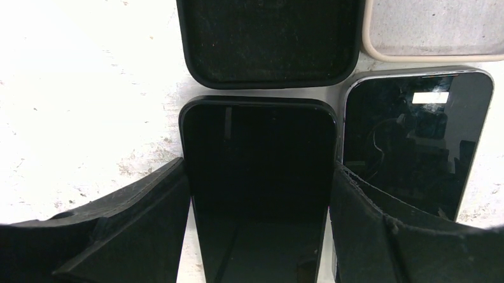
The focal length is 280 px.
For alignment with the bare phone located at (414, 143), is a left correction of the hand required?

no

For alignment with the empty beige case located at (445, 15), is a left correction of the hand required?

no

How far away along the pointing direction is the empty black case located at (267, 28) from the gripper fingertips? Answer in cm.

2.9 centimetres

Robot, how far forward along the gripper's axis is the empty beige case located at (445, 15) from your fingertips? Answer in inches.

1.4 inches

